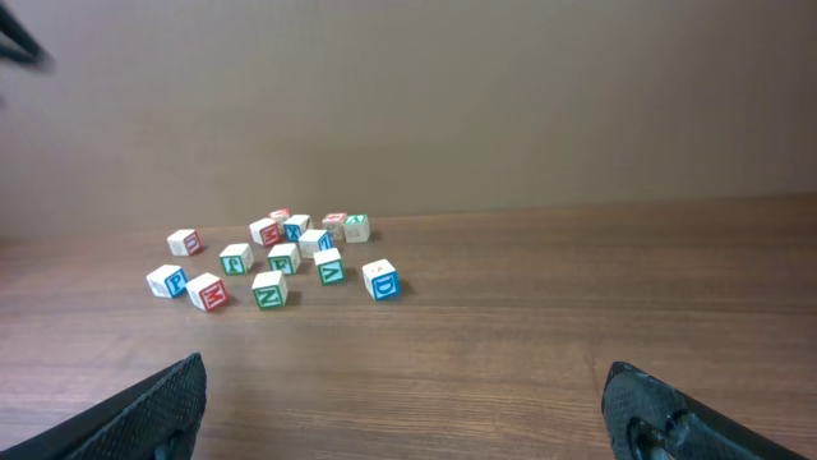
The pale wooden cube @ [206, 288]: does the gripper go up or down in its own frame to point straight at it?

Down.

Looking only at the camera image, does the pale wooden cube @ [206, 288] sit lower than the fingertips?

No.

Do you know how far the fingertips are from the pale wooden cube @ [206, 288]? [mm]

444 millimetres.

